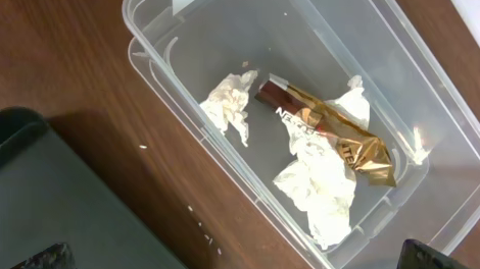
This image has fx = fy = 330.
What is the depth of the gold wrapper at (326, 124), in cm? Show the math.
True size ≈ 15.5 cm
Endpoints: (269, 80), (392, 174)
Apparent size = √((392 − 269)² + (174 − 80)²) = 155 px
Distance = focal length × true size / apparent size = 330 × 15.5 / 155 = 33.0 cm
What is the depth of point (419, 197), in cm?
36.4
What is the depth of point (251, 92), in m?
0.350
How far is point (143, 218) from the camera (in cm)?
32.6
